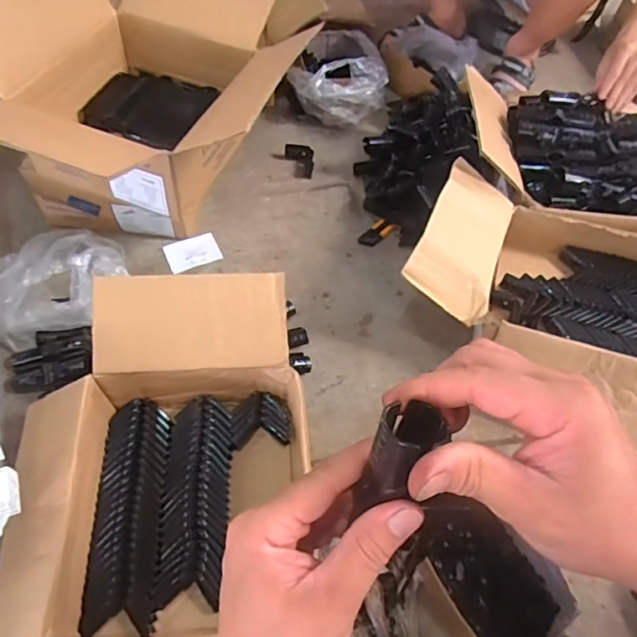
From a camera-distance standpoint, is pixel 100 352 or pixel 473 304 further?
pixel 473 304

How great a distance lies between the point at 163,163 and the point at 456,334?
54.9 centimetres

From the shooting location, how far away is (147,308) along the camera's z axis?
28.55 inches

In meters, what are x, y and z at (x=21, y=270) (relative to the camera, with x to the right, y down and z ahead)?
(-0.507, -0.082, 0.892)

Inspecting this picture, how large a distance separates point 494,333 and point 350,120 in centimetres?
66.0

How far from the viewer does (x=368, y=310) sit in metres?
0.94

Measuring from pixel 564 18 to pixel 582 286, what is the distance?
0.62 meters

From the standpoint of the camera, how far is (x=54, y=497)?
24.43 inches

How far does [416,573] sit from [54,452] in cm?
50.1

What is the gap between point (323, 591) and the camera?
25.0cm

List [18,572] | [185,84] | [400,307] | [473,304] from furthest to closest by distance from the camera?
[185,84]
[400,307]
[473,304]
[18,572]

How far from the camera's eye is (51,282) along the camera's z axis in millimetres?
940

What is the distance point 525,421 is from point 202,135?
655 mm

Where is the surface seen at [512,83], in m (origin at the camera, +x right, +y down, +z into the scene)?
(0.477, -0.578, 1.285)

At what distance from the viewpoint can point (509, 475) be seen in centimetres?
24.2

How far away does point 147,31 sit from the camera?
989mm

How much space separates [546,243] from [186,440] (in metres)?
0.71

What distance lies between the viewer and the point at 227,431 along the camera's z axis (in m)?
0.77

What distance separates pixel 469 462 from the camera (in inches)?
9.50

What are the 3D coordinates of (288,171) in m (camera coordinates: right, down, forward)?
(-0.065, -0.319, 1.136)

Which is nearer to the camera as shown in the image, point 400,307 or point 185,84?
point 400,307

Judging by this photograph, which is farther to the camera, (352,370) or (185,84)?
(185,84)

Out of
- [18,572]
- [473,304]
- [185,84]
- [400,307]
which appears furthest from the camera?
[185,84]
